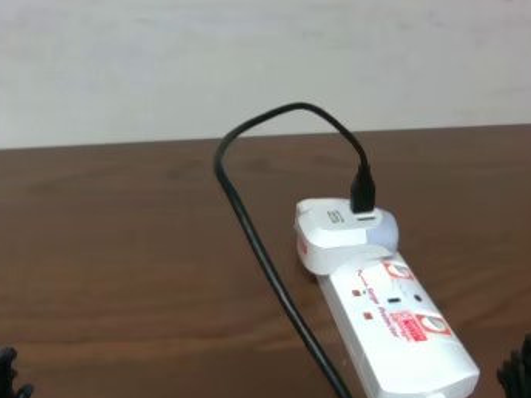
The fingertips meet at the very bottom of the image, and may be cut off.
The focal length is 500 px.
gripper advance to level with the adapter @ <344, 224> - 262 mm
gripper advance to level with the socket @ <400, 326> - 179 mm
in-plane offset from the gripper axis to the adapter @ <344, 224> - 69 mm to the right, then 93 mm down
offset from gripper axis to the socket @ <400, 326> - 92 mm to the right, then 123 mm down
